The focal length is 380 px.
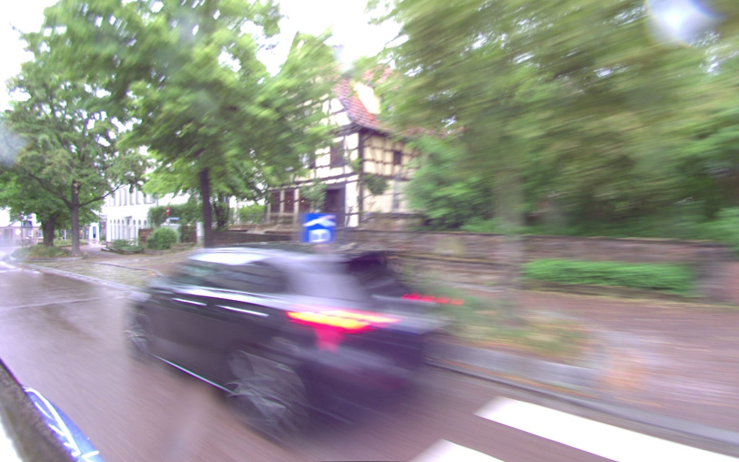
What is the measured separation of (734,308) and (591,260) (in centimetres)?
253

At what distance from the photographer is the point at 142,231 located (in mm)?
29262

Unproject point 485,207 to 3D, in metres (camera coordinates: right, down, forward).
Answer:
(3.85, -0.68, 12.10)

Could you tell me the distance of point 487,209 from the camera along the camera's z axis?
1389 centimetres

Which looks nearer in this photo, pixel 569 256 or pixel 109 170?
pixel 569 256

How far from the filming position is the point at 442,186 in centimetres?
1166

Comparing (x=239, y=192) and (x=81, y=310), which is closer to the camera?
(x=81, y=310)

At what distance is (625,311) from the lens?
662 centimetres

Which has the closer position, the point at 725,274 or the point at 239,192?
the point at 725,274

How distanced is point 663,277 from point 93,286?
15139mm

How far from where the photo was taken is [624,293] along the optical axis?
8774 mm

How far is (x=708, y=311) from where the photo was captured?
6339 mm

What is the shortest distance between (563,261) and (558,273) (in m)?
0.70

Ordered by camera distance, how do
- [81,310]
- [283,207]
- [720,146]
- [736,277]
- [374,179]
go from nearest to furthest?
[736,277], [720,146], [81,310], [374,179], [283,207]

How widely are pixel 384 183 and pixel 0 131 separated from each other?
2451 cm

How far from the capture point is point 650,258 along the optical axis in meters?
7.80

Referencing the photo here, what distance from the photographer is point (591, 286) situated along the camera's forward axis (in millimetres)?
9226

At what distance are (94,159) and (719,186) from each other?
33073 mm

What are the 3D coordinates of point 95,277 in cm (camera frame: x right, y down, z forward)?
(-1071, 187, 1534)

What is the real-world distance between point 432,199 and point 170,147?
805 cm

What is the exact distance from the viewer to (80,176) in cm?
2301

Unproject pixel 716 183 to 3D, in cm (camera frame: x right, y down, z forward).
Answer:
(797, -102, 869)

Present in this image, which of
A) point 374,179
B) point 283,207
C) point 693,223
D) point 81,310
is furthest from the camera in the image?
point 283,207
